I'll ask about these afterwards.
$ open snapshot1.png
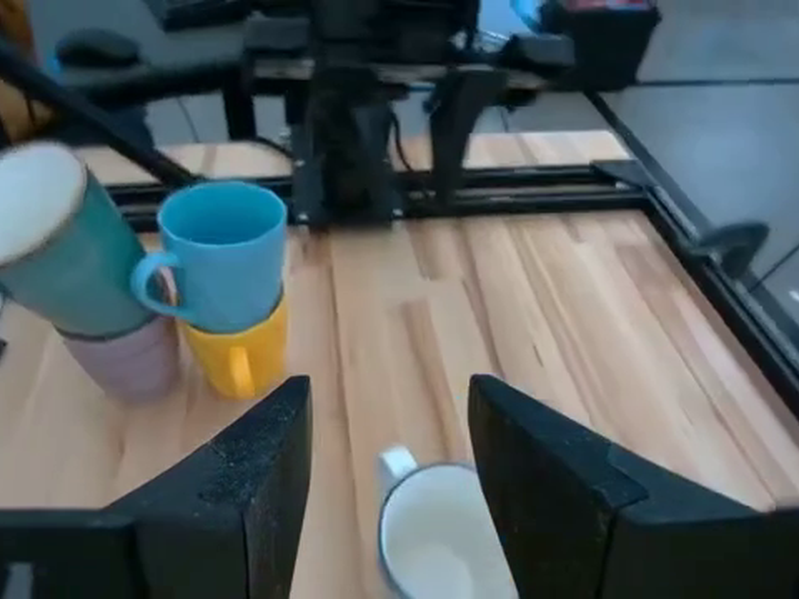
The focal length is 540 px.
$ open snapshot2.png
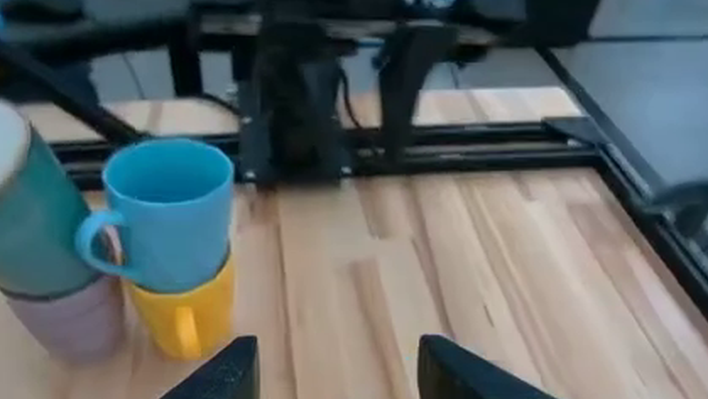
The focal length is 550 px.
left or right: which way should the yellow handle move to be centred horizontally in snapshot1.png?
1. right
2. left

1

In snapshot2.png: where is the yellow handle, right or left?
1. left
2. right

1

